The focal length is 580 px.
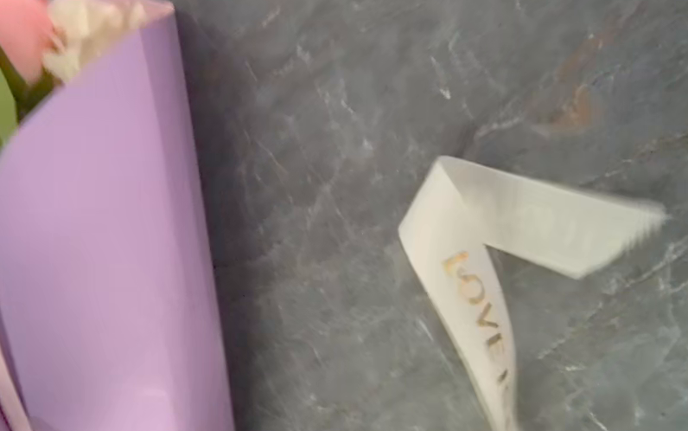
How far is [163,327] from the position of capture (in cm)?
21.0

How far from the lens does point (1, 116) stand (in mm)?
272

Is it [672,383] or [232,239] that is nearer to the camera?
[672,383]

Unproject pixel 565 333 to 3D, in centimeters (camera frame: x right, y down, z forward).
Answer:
(7.5, 3.8, 20.0)

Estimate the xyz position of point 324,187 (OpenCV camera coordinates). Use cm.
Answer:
(-0.9, -1.1, 25.9)

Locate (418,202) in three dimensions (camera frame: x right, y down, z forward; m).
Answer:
(0.029, -0.004, 0.235)

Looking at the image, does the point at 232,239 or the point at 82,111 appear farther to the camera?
the point at 232,239

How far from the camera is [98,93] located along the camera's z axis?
221 millimetres

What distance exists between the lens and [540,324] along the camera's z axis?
0.672 ft

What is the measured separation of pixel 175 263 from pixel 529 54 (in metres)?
0.149

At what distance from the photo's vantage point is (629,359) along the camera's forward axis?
19.0 centimetres

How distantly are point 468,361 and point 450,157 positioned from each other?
0.239 ft

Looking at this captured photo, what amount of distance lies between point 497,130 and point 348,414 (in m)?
0.121

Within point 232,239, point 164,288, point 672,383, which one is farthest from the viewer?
point 232,239

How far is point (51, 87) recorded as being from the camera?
0.289m

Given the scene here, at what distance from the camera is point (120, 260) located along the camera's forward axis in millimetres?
213

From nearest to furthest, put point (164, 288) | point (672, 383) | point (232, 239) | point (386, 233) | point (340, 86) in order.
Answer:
point (672, 383) < point (164, 288) < point (386, 233) < point (340, 86) < point (232, 239)

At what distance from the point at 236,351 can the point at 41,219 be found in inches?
4.12

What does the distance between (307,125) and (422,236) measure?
0.247 feet

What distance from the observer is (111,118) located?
221mm

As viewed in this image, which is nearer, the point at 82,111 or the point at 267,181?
the point at 82,111

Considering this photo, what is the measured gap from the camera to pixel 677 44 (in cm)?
19.6

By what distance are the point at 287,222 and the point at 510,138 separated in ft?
0.338
